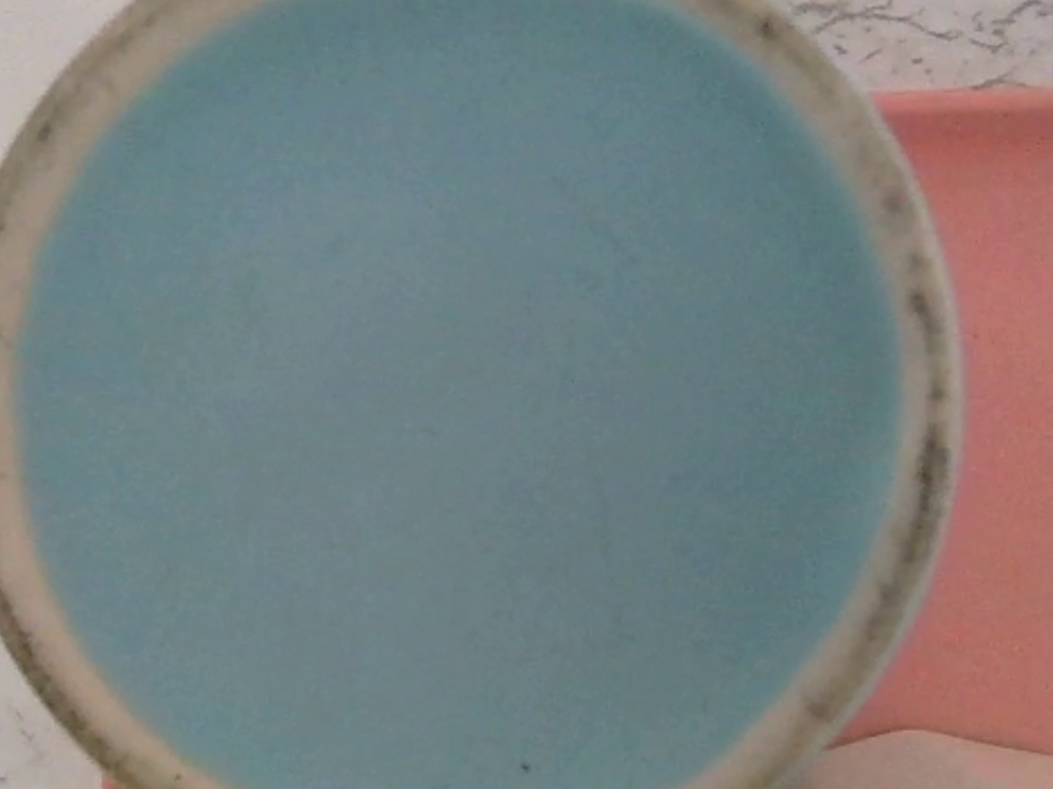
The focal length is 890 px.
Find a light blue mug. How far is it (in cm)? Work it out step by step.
Location: (464, 394)
Opposite edges: (93, 758), (808, 43)
Apparent size = √((808 - 93)² + (758 - 43)²) = 1011 px
Physical size ≈ 6.1 cm
Depth = focal length × physical size / apparent size = 890 × 6.1 / 1011 = 5.4 cm
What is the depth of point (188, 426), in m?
0.055
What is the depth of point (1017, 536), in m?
0.143
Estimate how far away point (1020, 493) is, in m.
0.143
